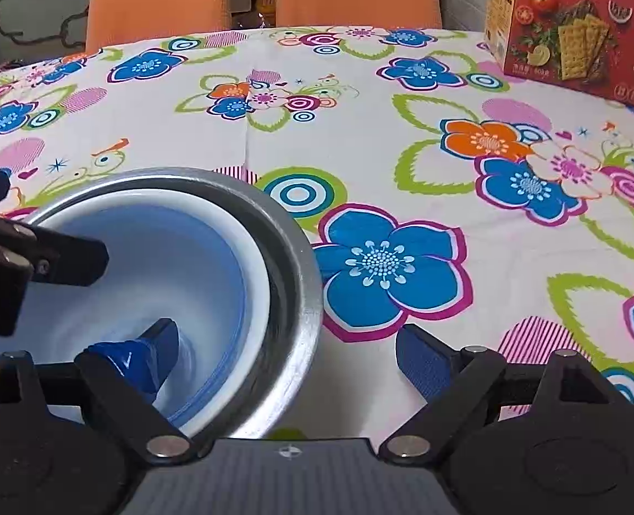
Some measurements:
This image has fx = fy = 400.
**From where this photo was taken, how far away is the surface at [190, 455] (m)? A rough figure will do.**
0.06

**What is the depth value of the surface at [48, 213] (m)? A rough figure will do.**
0.15

**Can you tell how far the surface at [352, 314] is from the camera (m)? A rough figure will do.**
0.18

**What's the depth to the surface at [482, 494] (m)? A rough figure will do.**
0.05

**Find the real distance, not the image one, between the surface at [352, 314] and the surface at [579, 230]. Measure in m. A rough figure will do.**
0.15

